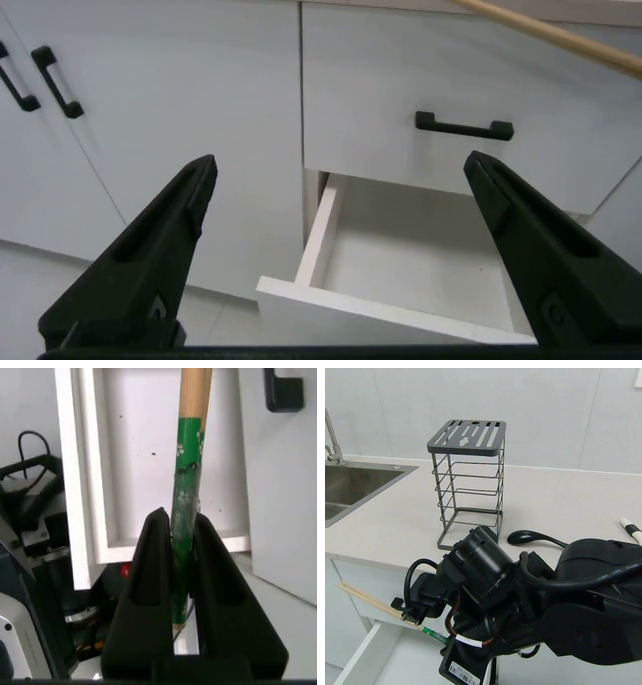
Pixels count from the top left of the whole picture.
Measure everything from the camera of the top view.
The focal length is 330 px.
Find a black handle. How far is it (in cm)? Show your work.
Location: (463, 127)
Edges: (415, 119), (514, 132)
Apparent size = √((514 - 415)² + (132 - 119)²) = 100 px
True size ≈ 10.3 cm
Depth = focal length × true size / apparent size = 330 × 10.3 / 100 = 34.0 cm
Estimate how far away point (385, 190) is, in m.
0.662
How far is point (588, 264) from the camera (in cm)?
7.7
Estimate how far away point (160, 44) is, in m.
0.389
